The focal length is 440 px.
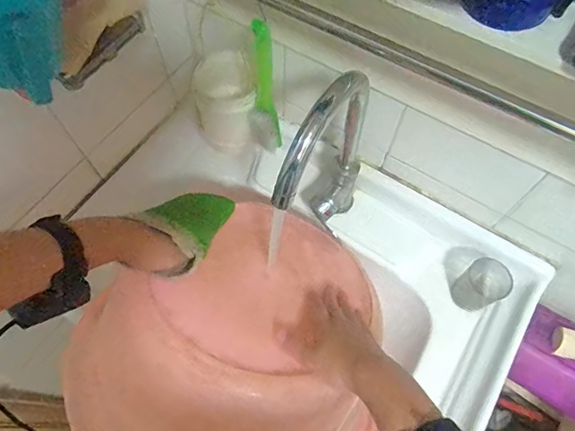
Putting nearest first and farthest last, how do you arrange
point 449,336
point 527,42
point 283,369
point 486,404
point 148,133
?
point 527,42, point 283,369, point 486,404, point 449,336, point 148,133

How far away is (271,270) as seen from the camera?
561 mm

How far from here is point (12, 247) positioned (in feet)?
1.159

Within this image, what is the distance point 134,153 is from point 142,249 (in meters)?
0.345

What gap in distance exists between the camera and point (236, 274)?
1.768ft

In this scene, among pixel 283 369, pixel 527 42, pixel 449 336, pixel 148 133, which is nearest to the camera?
pixel 527 42

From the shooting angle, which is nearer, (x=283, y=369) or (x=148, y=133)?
(x=283, y=369)

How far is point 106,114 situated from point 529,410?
3.680 ft

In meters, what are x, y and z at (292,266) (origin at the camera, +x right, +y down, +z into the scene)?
(0.006, 0.068, 0.584)

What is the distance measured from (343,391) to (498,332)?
314 millimetres

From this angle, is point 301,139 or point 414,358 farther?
point 414,358

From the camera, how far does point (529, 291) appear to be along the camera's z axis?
667 mm

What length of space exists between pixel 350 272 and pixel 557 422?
81.3 cm

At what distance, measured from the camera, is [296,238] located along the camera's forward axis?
0.619m

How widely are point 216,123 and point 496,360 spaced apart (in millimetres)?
545

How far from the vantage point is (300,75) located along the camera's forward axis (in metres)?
0.690

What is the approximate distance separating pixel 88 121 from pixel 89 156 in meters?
0.064

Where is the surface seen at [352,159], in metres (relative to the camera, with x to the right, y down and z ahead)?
(0.096, -0.083, 0.641)

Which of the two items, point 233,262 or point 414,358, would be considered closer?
point 233,262

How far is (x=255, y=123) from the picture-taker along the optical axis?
652 mm

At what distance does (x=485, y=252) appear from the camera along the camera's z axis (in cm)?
71.4

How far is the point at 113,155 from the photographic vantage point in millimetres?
735

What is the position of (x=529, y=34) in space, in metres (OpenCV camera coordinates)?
(0.194, -0.145, 0.349)
